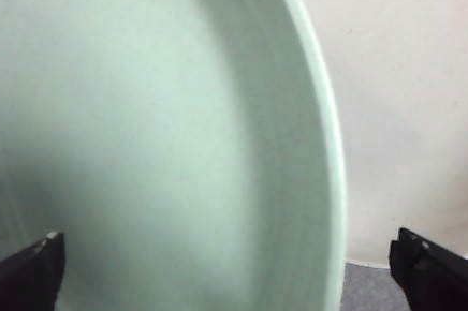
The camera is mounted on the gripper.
> For the next grasp on the green plate seen at (129, 99), shift left or shift right?
Left
> the depth at the green plate seen at (129, 99)?
16.7 centimetres
